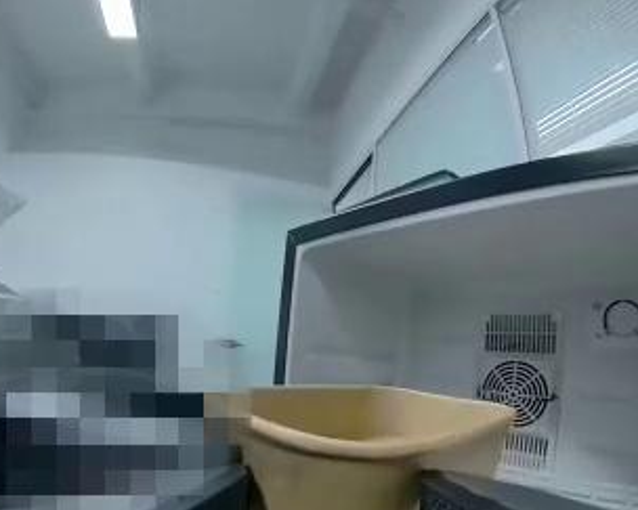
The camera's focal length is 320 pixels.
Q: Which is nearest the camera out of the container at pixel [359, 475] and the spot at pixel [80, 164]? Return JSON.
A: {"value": "container at pixel [359, 475]"}
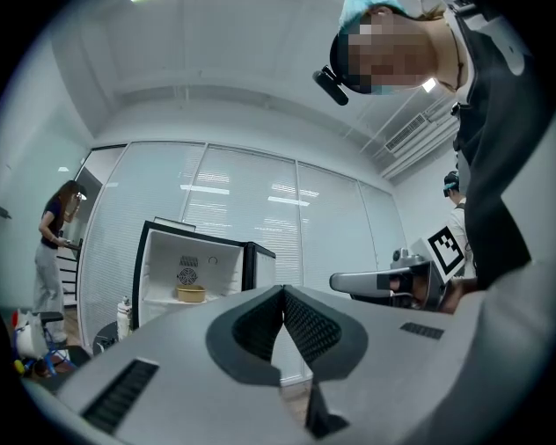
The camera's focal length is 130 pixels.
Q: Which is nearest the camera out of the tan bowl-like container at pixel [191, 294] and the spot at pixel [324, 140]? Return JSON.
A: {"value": "tan bowl-like container at pixel [191, 294]"}
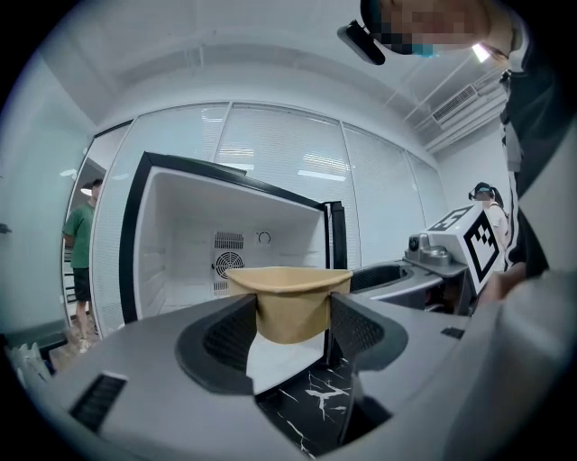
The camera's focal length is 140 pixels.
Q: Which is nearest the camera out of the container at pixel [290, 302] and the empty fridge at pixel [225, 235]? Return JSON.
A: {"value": "container"}
